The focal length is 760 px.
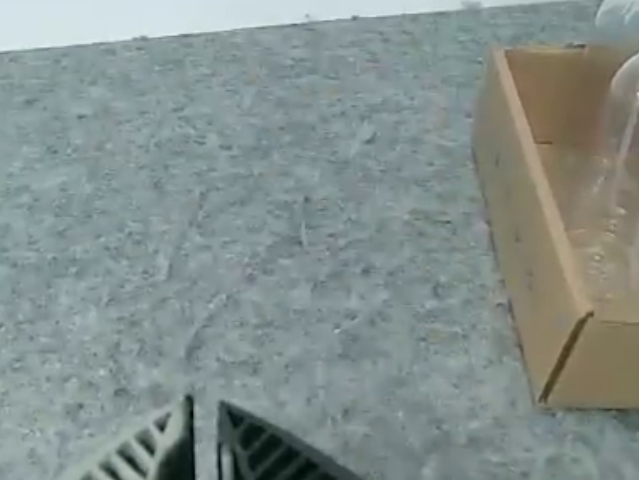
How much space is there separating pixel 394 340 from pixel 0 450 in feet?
0.491

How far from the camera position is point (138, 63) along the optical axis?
44.8cm

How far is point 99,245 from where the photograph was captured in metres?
0.336

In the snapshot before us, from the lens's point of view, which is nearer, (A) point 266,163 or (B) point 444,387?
(B) point 444,387

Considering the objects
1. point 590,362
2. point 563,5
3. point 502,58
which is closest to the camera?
point 590,362

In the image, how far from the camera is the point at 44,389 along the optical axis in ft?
0.908

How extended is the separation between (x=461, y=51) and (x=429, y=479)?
11.74 inches

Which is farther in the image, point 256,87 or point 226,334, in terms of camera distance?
point 256,87

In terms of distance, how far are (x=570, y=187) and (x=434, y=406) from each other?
0.504ft

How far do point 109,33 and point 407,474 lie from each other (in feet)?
1.166

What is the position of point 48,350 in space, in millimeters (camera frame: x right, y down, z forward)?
(-106, 43, 291)

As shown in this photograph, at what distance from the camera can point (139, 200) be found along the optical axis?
0.360m

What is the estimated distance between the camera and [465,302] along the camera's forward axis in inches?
12.38

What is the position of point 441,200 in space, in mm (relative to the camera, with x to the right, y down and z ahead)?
(58, -18, 367)

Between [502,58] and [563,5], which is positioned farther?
[563,5]

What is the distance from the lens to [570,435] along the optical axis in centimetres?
26.5

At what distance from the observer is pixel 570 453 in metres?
0.260

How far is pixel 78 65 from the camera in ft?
1.454

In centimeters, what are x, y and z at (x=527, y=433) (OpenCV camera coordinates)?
(7.2, 6.7, 26.5)

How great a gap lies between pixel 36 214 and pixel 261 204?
10.5 centimetres

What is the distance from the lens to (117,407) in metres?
0.270

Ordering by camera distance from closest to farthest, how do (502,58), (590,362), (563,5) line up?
(590,362), (502,58), (563,5)

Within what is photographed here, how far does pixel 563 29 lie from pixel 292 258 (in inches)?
10.56
